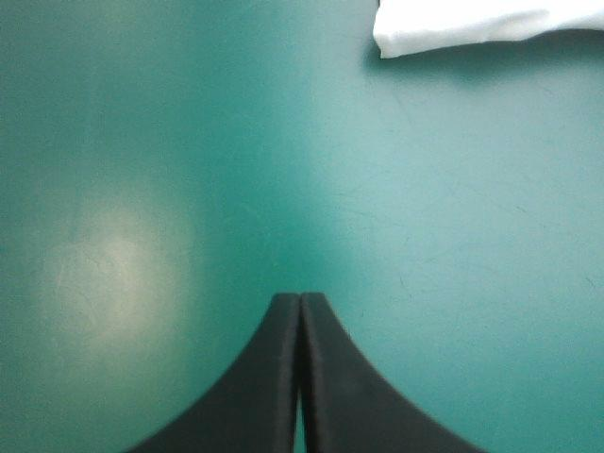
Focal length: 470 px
Tell me the distance from the camera to the spot at pixel (534, 143).
Answer: 287 mm, roughly.
Compute the depth of the spot at pixel (91, 245) in camera coordinates.
Answer: Roughly 294 mm.
Could you estimate how far the spot at pixel (273, 216) is from the camera?
Answer: 291 mm or so.
